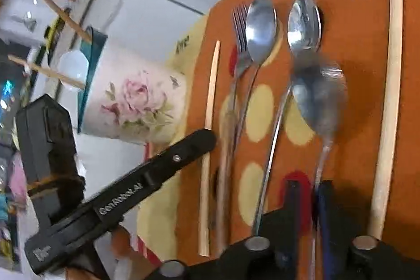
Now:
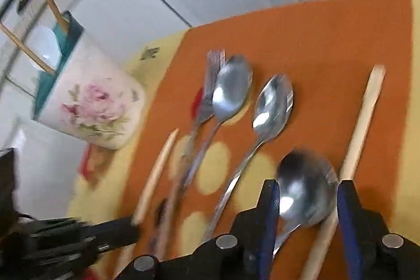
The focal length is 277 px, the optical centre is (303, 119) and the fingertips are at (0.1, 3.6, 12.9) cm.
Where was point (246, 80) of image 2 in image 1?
[273, 16]
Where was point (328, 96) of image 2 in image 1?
[355, 1]
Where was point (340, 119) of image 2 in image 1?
[373, 13]
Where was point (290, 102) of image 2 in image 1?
[319, 17]
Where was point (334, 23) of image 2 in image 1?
out of view
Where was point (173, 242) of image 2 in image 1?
[232, 205]
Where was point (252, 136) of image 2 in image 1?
[291, 61]
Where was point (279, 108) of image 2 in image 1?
[309, 23]
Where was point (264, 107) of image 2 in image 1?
[296, 26]
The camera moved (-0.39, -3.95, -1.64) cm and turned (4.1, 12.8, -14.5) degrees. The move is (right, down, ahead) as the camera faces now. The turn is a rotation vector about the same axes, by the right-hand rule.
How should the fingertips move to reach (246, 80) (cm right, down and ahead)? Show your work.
Same point in image 1: (273, 16)
Lens distortion: too large to triangulate
Depth ≈ 19.9 cm
Right of the camera = (x - centre x) × depth / focal length = (246 - 303) × 19.9 / 277 = -4.1 cm
Down from the camera = (y - centre y) × depth / focal length = (80 - 119) × 19.9 / 277 = -2.8 cm
Offset = (right, down, depth) - fingertips = (-4.1, -2.8, 19.9) - (0.1, 3.6, 12.9) = (-4.2, -6.4, 7.0) cm
If I closed now, would that point be between the fingertips? no
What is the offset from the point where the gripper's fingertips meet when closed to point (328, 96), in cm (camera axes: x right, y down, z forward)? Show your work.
Same point in image 1: (355, 1)
Lens distortion: too large to triangulate
Depth ≈ 17.5 cm
Right of the camera = (x - centre x) × depth / focal length = (328 - 303) × 17.5 / 277 = 1.6 cm
Down from the camera = (y - centre y) × depth / focal length = (96 - 119) × 17.5 / 277 = -1.5 cm
Offset = (right, down, depth) - fingertips = (1.6, -1.5, 17.5) - (0.1, 3.6, 12.9) = (1.5, -5.1, 4.6) cm
If I closed now, would that point be between the fingertips? no
